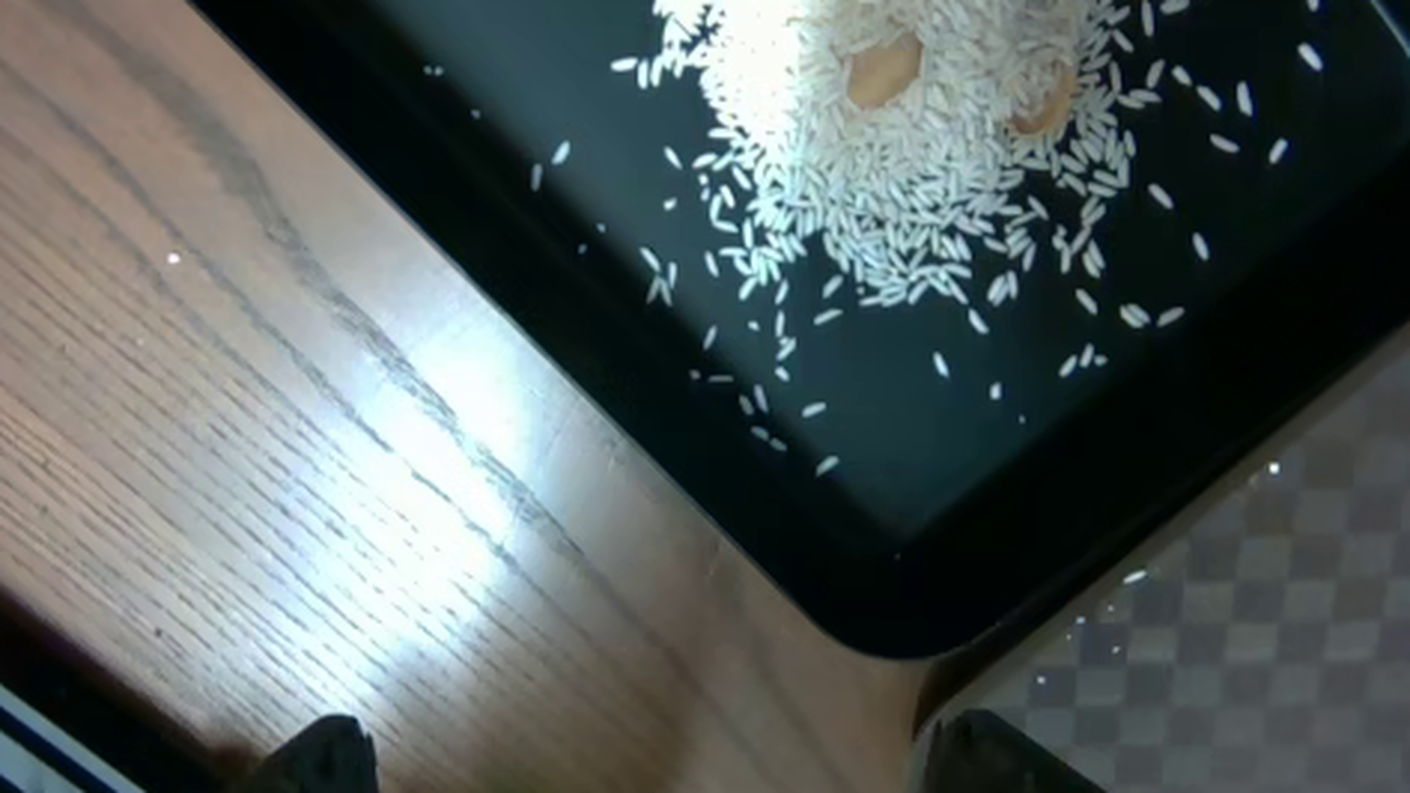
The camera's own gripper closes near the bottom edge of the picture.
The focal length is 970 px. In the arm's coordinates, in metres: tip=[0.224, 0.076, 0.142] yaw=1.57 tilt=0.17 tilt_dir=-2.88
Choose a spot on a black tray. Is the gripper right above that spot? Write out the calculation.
Black tray: at (985, 499)
Where the gripper would land: (670, 384)
Offset right in the picture ~ 0.079 m
Offset up in the picture ~ -0.028 m
Picture right, in the arm's axes = (cos(yaw), sin(yaw)) = (cos(1.57), sin(1.57)) = (0.001, 1.000)
Picture up, in the arm's axes = (-sin(yaw), cos(yaw)) = (-1.000, 0.001)
Move = offset right * picture right + offset up * picture up = 0.079 * (0.001, 1.000) + (-0.028) * (-1.000, 0.001) = (0.028, 0.079) m
Goal = tip + move = (0.224, 0.076) + (0.028, 0.079) = (0.252, 0.155) m
Length of the move = sqrt(0.028**2 + 0.079**2) = 0.084 m
Lined up (within 0.02 m)? 0.084 >= 0.02, so no
